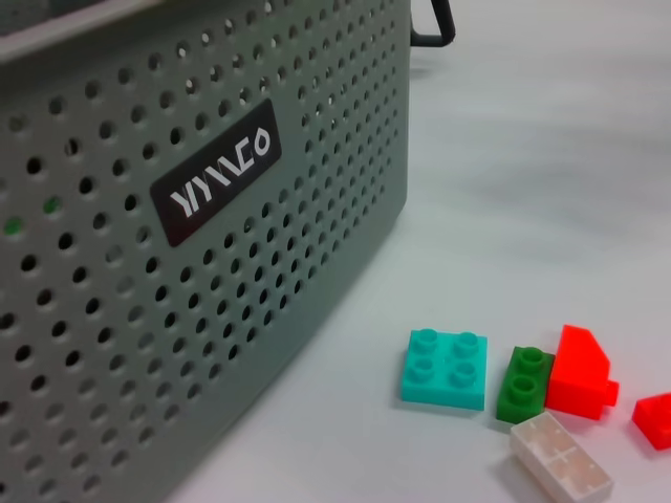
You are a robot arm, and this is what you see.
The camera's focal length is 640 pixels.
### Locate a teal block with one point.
[446, 367]

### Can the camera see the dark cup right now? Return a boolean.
False

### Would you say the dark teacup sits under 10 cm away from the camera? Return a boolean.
Not in the image.

